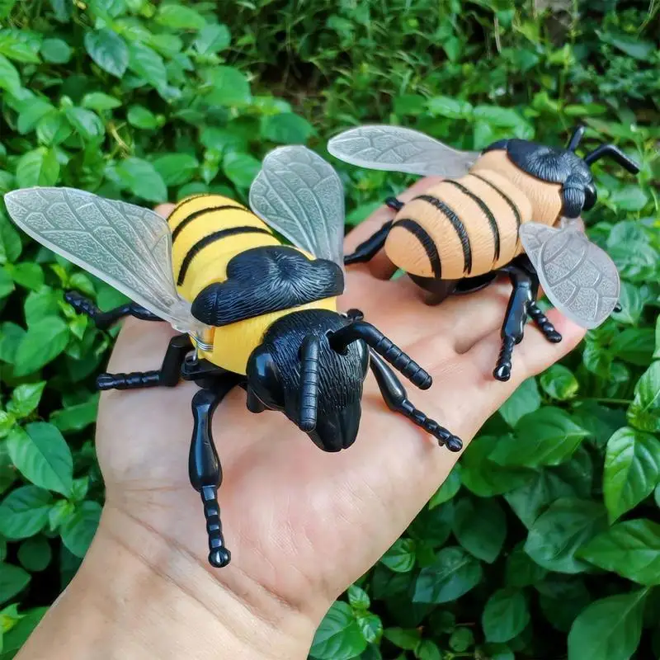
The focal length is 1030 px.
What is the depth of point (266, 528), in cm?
23.2
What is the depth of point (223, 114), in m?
0.35
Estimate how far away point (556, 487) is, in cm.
26.9
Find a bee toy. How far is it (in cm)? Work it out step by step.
Position in the image: (235, 305)
Edge pixels: (21, 190), (456, 450)
Size in the image = √((456 - 21)² + (450 - 190)²) = 507 px
Real size ≈ 11.7 cm
Depth = focal length · real size / size in the image = 1030 · 11.7 / 507 = 23.8 cm
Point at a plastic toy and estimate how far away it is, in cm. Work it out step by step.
Position in the image: (493, 225)
Edge pixels: (327, 146), (617, 285)
Size in the image = √((617 - 327)² + (285 - 146)²) = 322 px
Real size ≈ 8.5 cm
Depth = focal length · real size / size in the image = 1030 · 8.5 / 322 = 27.2 cm
